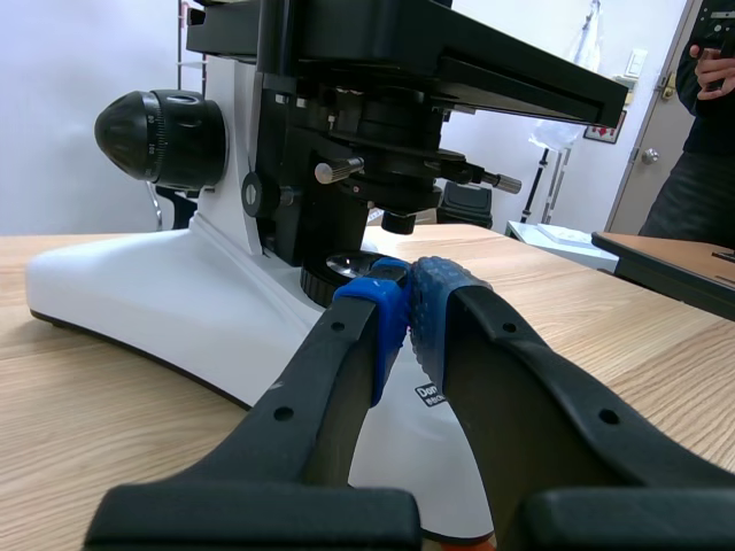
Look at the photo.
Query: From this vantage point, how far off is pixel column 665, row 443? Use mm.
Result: I'd estimate 61 mm.
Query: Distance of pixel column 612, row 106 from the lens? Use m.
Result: I'd say 0.183 m.
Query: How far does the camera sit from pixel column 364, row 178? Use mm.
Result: I'd say 193 mm.
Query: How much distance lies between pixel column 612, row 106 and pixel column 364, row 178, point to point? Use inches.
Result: 4.2 in
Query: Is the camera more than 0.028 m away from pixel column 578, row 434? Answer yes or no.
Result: Yes.
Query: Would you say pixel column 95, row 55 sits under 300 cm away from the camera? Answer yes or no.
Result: Yes.
